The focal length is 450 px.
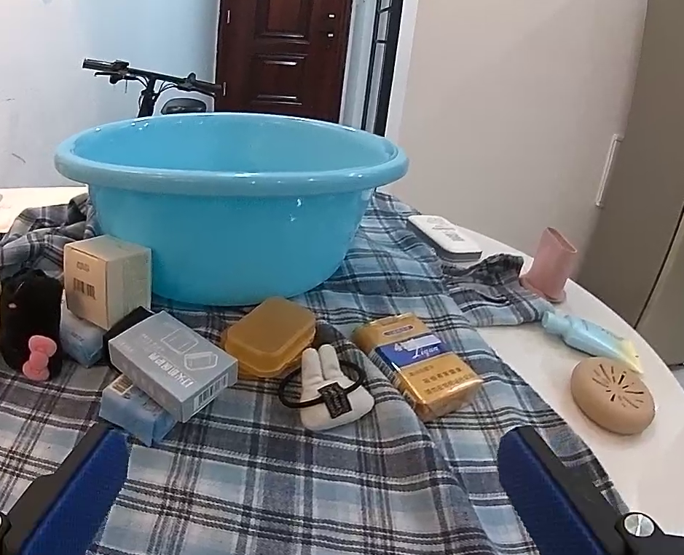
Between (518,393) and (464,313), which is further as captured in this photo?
(464,313)

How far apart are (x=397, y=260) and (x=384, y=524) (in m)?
0.27

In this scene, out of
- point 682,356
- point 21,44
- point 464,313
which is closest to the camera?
point 464,313

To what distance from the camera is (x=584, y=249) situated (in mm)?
1811

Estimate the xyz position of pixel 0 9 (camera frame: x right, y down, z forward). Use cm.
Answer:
(-94.1, -78.6, 81.1)

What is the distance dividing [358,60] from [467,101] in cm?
210.3

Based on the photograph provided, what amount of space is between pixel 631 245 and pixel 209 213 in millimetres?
1749

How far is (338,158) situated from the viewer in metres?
0.46

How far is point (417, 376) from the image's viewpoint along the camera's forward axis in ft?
0.91

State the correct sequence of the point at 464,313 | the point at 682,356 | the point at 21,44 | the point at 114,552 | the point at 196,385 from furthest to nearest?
the point at 682,356, the point at 21,44, the point at 464,313, the point at 196,385, the point at 114,552

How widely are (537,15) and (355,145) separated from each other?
1413 millimetres

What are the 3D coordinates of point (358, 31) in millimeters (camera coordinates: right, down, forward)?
(164, -2010, 3260)

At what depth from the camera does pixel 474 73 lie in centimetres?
144.5

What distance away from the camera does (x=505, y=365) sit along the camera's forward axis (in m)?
0.33

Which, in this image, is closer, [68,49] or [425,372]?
[425,372]

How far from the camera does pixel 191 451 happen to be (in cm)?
22.6

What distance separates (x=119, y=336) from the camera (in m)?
0.23

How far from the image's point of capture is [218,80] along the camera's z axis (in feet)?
12.19

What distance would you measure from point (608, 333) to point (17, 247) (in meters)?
0.55

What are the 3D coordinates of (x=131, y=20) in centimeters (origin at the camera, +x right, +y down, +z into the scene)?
(-98.7, -126.6, 172.7)

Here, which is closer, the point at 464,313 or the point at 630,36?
the point at 464,313

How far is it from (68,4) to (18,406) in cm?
161.7

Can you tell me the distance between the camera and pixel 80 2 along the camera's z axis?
1.24 metres
